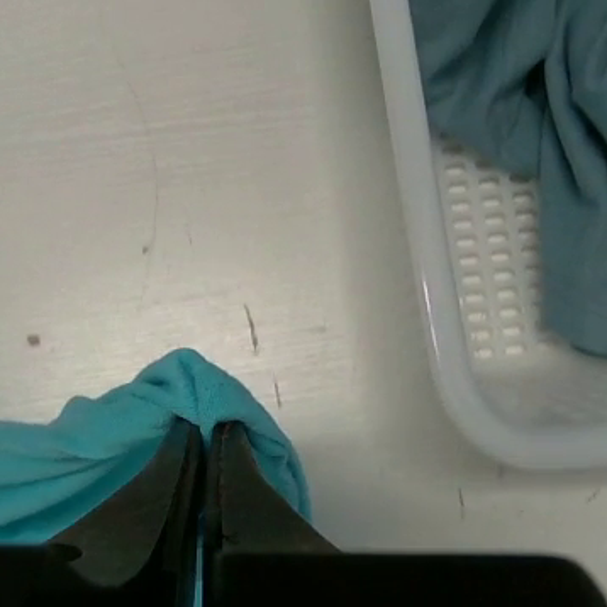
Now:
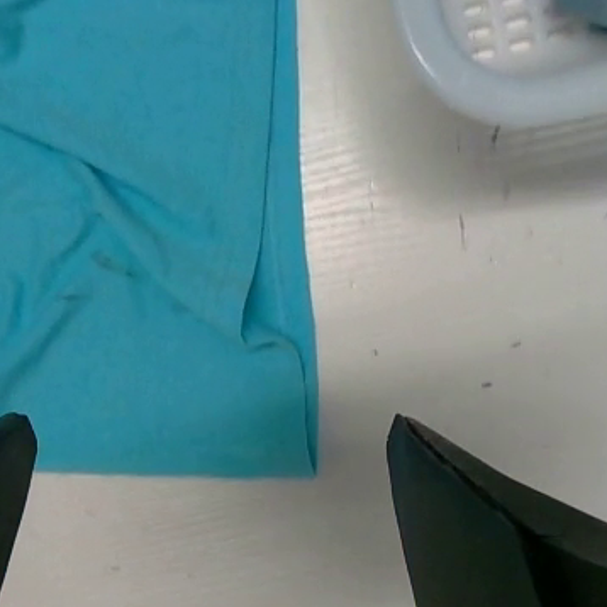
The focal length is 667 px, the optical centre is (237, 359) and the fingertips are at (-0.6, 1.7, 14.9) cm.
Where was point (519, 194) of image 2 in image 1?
[512, 475]
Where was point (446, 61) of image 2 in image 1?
[473, 414]
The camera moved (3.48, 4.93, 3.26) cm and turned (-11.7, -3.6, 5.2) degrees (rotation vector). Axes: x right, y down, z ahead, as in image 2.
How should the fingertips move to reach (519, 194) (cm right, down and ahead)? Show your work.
Same point in image 1: (512, 475)
Lens distortion: small
With the camera's turn undone = (512, 475) rotated by (11.7, 3.6, -5.2) degrees = (563, 311)
Parallax in y = 311 - 194 = 117 px
Pixels from centre = 311 - 359 = -48 px
Depth = (focal length * move down - pixels from centre * move ahead) / parallax = (667 * 4.93 - (-48) * 3.26) / 117 = (3288.31 - (-156.48)) / 117 = 3444.79 / 117 = 29.4 cm
Right of the camera: about 12.6 cm
Down from the camera: about -7.4 cm
Offset = (right, down, depth) - fingertips = (12.6, -7.4, 29.4) - (-0.6, 1.7, 14.9) = (13.2, -9.1, 14.5) cm
Would closing now pinch that exact spot? no
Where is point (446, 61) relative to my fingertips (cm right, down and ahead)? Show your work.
Same point in image 1: (473, 414)
Lens distortion: small
With the camera's turn undone = (473, 414) rotated by (11.7, 3.6, -5.2) degrees = (521, 253)
Parallax in y = 253 - 61 = 192 px
Pixels from centre = 253 - 359 = -106 px
Depth = (focal length * move down - pixels from centre * move ahead) / parallax = (667 * 4.93 - (-106) * 3.26) / 192 = (3288.31 - (-345.56)) / 192 = 3633.87 / 192 = 18.9 cm
Right of the camera = (x - centre x) * depth / focal length = (446 - 237) * 18.9 / 667 = 5.9 cm
Down from the camera = (y - centre y) * depth / focal length = (61 - 359) * 18.9 / 667 = -8.4 cm
Offset = (right, down, depth) - fingertips = (5.9, -8.4, 18.9) - (-0.6, 1.7, 14.9) = (6.5, -10.1, 4.0) cm
Would closing now pinch that exact spot? no
